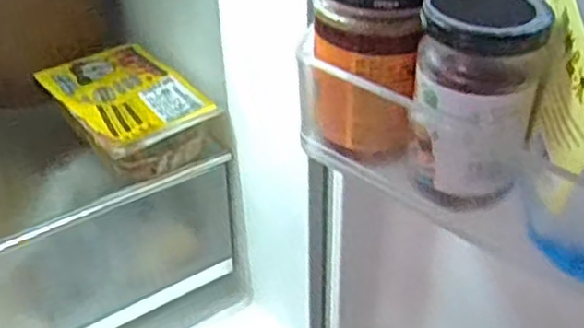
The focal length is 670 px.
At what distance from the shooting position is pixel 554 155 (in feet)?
0.964

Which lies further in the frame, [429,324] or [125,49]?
[125,49]

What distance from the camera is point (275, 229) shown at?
73.7cm

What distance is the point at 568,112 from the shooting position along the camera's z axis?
0.925 ft

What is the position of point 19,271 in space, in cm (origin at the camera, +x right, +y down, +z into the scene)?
(-27.8, 11.1, 71.2)

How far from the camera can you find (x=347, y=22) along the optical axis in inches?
12.95

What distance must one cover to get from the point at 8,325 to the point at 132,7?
376 millimetres

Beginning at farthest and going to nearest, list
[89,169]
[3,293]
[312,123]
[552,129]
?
[89,169], [3,293], [312,123], [552,129]

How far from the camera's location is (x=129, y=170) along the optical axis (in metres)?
0.678

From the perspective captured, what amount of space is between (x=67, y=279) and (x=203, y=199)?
174 millimetres

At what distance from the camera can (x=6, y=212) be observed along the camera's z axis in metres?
0.842

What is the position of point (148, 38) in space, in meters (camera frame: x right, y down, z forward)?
(-0.163, -0.144, 0.789)

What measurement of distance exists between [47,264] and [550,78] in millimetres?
582

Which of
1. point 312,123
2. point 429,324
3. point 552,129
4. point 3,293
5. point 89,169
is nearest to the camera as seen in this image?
point 552,129

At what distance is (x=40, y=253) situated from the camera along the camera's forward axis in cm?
71.5

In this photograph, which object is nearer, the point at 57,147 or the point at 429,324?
the point at 429,324

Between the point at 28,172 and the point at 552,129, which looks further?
the point at 28,172

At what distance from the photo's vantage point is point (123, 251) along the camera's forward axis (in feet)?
2.544

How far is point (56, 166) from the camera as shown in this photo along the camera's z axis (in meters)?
0.795

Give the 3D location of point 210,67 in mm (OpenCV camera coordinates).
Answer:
(-82, -98, 696)

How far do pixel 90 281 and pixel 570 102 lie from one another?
606mm

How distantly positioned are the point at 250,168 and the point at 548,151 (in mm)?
445

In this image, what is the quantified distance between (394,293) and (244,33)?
275mm
